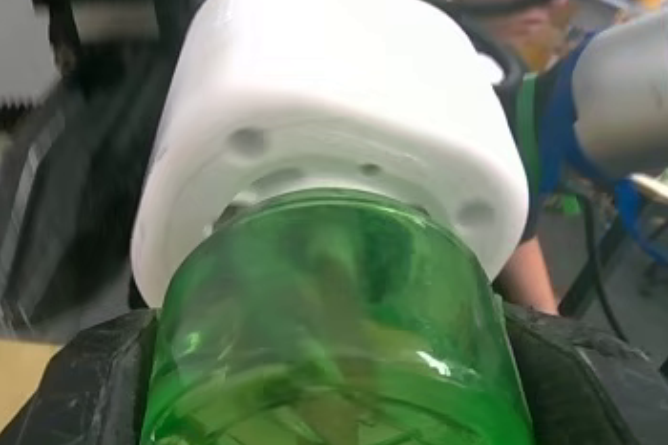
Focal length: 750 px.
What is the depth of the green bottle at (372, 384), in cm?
8.0
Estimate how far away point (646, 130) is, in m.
0.300
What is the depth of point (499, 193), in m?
0.102
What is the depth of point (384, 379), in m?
0.074
